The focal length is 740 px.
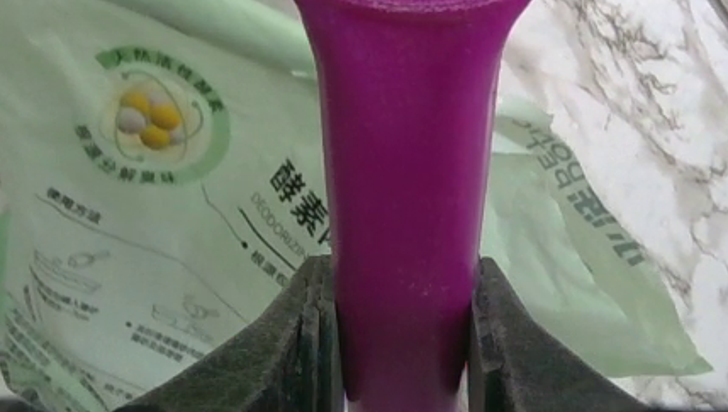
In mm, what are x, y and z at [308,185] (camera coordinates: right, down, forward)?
(-17, -7, 232)

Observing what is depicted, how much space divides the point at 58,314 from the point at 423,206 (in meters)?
0.20

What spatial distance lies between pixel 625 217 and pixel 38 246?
39.3cm

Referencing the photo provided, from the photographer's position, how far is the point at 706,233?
1.774 ft

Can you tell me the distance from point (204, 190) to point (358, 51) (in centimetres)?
17.0

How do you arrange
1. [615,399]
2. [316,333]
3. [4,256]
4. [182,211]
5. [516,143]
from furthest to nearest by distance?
1. [4,256]
2. [182,211]
3. [516,143]
4. [316,333]
5. [615,399]

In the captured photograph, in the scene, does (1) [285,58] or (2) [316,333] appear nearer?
(2) [316,333]

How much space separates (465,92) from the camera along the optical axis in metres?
0.09

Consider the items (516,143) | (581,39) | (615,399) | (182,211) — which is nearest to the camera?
(615,399)

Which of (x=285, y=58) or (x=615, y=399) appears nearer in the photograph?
(x=615, y=399)

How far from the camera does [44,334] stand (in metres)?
0.28

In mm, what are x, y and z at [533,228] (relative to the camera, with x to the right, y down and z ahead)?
(52, 7, 222)

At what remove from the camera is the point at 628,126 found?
1.720 feet

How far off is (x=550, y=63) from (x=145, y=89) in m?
0.34

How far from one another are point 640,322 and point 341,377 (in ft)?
0.49

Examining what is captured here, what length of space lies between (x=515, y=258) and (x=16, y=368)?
0.662 ft

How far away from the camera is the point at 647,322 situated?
0.784ft

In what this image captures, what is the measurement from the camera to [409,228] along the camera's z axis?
107 millimetres

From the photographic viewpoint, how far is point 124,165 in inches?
9.58

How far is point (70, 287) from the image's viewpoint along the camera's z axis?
0.861ft

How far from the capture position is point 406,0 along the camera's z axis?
0.08m

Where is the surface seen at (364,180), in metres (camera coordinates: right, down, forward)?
(0.000, -0.004, 0.102)

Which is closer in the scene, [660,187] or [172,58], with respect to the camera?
[172,58]
